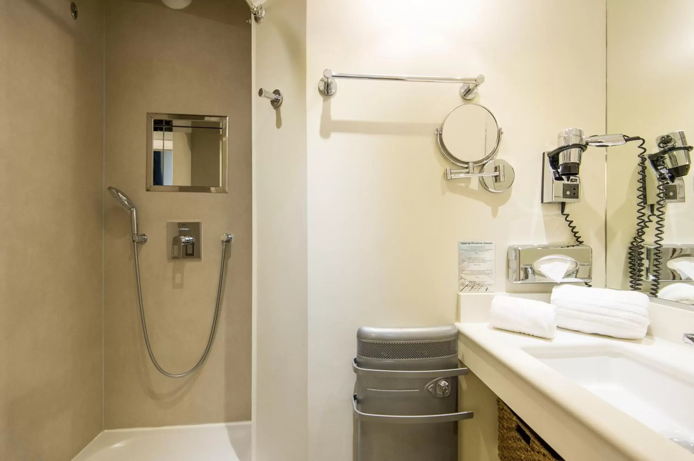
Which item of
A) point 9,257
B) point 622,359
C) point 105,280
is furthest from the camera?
point 105,280

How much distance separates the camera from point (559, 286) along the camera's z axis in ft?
3.34

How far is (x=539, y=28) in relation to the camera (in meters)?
1.07

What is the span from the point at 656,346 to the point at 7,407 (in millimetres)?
2155

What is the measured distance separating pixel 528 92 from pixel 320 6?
84 centimetres

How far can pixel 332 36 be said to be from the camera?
101cm

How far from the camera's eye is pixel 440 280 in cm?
104

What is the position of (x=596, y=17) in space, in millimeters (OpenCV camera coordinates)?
(974, -831, 1085)

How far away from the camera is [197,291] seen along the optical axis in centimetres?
155

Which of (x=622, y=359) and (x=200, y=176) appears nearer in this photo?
(x=622, y=359)

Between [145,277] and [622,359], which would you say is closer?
[622,359]

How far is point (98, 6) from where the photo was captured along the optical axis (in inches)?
56.5

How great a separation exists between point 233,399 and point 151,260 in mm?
907

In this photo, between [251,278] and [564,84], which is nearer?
[564,84]

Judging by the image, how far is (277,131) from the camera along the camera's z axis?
109cm

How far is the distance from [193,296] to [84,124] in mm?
993

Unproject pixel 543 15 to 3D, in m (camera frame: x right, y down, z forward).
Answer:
(0.76, -0.83, 1.07)

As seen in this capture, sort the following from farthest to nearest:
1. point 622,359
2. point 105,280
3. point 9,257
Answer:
1. point 105,280
2. point 9,257
3. point 622,359

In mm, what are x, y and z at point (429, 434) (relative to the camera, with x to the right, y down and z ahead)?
(281, 699, 951)

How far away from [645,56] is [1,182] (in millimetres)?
2306

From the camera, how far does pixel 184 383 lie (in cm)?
154

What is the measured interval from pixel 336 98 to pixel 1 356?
149 centimetres

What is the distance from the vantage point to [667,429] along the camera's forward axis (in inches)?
25.7
